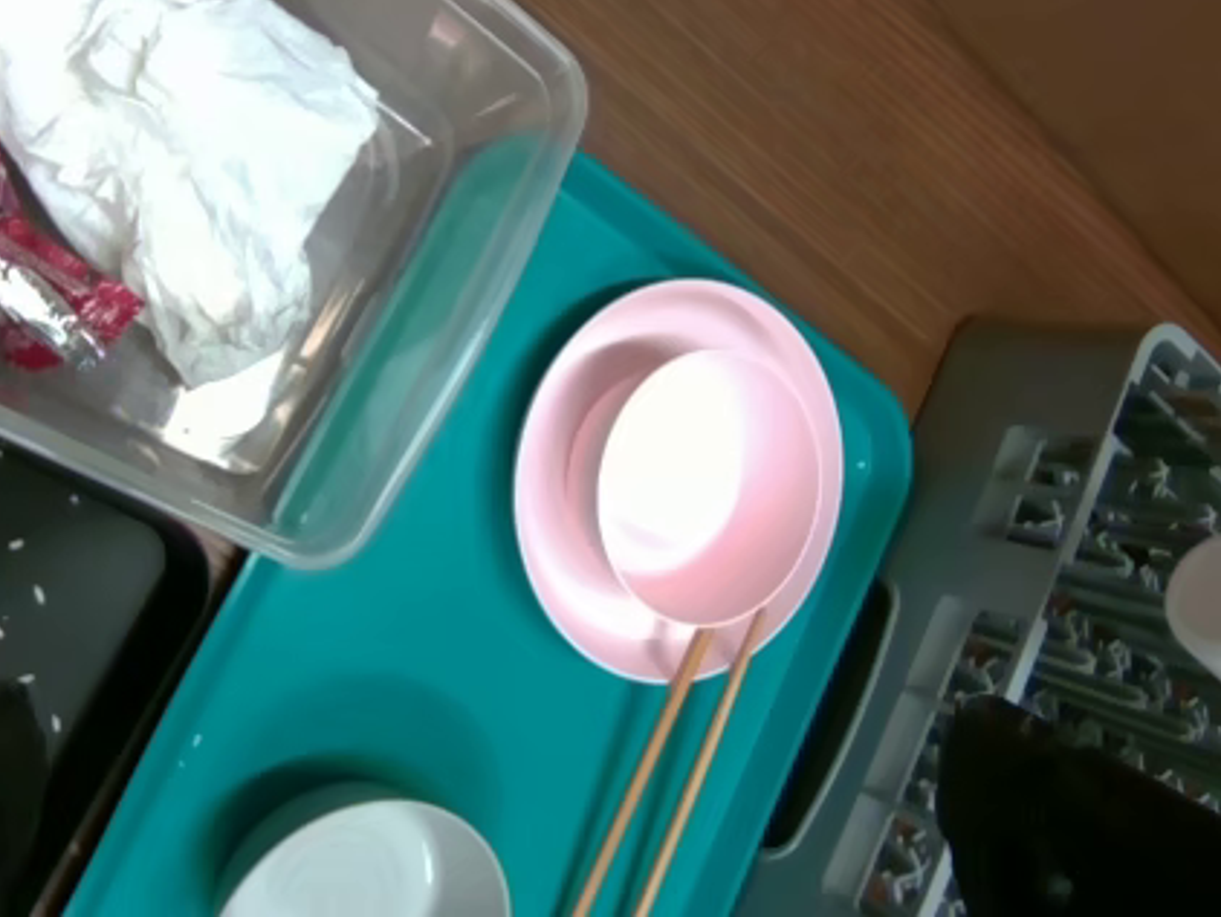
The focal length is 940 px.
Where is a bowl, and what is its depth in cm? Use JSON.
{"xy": [354, 849], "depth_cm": 38.4}
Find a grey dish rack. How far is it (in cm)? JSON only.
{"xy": [1100, 452], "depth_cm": 44.3}
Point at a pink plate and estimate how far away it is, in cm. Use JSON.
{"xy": [681, 319], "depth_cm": 43.5}
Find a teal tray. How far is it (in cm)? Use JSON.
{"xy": [386, 669], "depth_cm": 39.6}
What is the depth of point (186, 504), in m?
0.27
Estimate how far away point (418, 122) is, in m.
0.38
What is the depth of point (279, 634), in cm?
37.6
